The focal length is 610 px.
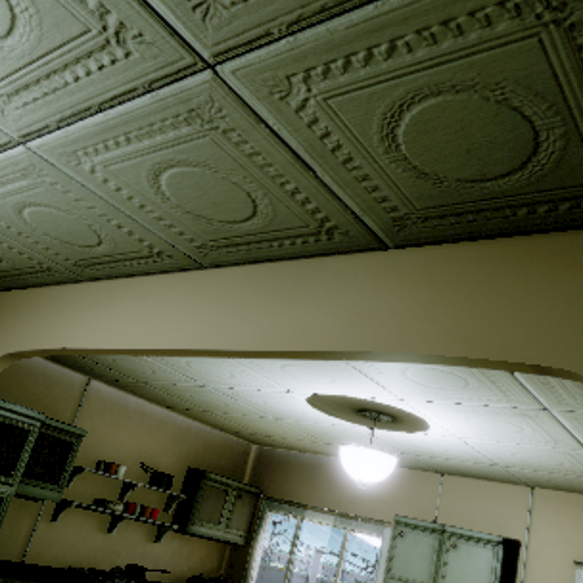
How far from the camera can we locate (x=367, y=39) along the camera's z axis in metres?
1.42

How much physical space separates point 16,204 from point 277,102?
163cm

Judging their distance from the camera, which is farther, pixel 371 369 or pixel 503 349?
pixel 371 369

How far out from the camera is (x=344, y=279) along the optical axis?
240 centimetres

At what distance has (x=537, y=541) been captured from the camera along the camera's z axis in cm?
601

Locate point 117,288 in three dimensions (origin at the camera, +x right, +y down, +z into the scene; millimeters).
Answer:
(-949, -9, 3375)

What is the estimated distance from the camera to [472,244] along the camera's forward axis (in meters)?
2.11

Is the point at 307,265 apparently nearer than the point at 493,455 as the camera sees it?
Yes

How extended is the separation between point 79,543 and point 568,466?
5007 mm

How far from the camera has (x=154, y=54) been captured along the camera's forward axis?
1649mm

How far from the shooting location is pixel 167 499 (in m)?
7.49

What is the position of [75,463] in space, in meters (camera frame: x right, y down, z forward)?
(-2.33, 1.87, 6.59)

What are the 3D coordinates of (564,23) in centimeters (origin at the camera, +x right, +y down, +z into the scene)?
(55, -54, 126)

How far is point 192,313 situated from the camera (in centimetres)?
288

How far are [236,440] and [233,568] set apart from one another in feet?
5.49

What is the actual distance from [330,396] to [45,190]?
9.22ft

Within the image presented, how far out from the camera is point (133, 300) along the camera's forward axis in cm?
323

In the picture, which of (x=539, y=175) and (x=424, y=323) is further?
(x=424, y=323)

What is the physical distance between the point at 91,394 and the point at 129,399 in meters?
0.52

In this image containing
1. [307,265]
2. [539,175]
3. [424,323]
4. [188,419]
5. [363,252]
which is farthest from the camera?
[188,419]

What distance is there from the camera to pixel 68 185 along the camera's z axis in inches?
98.0

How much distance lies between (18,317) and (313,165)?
2.77 meters

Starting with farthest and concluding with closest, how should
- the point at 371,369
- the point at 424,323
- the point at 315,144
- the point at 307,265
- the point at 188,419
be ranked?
the point at 188,419 → the point at 371,369 → the point at 307,265 → the point at 424,323 → the point at 315,144
